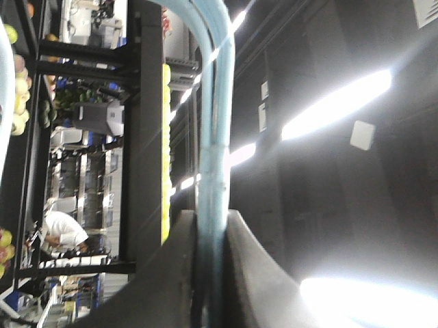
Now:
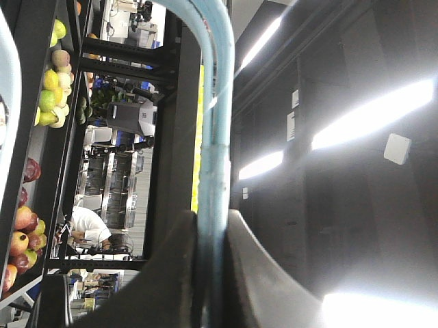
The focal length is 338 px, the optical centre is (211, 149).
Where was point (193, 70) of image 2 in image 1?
[155, 70]
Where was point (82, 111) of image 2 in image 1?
[45, 115]
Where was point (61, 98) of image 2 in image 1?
[19, 104]
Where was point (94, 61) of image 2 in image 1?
[52, 64]
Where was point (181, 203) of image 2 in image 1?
[151, 202]
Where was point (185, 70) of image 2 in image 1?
[147, 70]
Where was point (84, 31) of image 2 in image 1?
[40, 34]
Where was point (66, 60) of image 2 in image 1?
[21, 65]
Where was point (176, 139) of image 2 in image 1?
[142, 140]
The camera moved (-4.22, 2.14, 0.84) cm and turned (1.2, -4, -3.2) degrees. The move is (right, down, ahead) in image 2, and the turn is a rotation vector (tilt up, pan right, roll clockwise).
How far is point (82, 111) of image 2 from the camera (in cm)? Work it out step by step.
Match in image 1: (45, 115)
Lens distortion: small
Without the rotation = (45, 115) rotated by (-1.2, 4, 3.2) degrees = (76, 115)
Parallax in x = 76 - 82 = -6 px, too small to triangulate
Depth by eye ≈ 233.9 cm
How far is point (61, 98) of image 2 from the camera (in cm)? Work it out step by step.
Match in image 1: (19, 104)
Lens distortion: small
Without the rotation = (19, 104) rotated by (-1.2, 4, 3.2) degrees = (52, 103)
Parallax in x = 52 - 61 = -9 px, too small to triangulate
Depth by eye ≈ 146.2 cm
